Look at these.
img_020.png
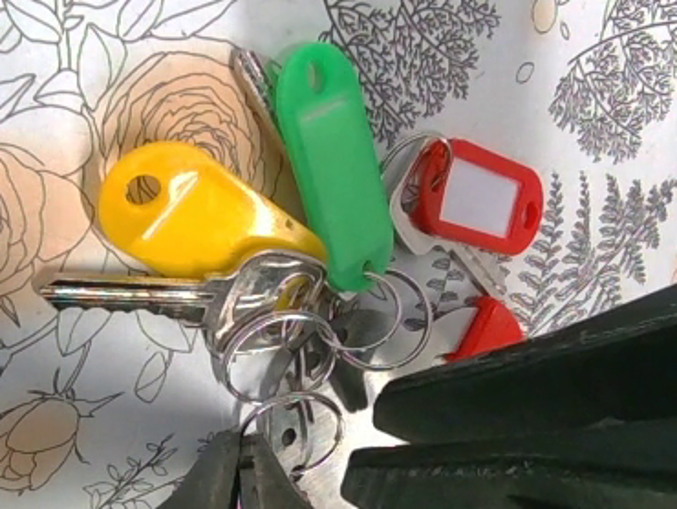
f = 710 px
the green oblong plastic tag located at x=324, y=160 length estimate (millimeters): 49
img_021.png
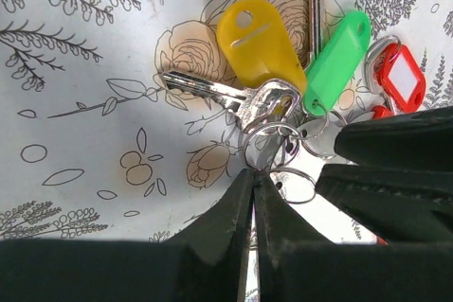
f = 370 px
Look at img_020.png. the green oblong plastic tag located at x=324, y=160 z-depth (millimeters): 133
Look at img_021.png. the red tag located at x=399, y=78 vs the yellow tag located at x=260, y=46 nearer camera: yellow tag
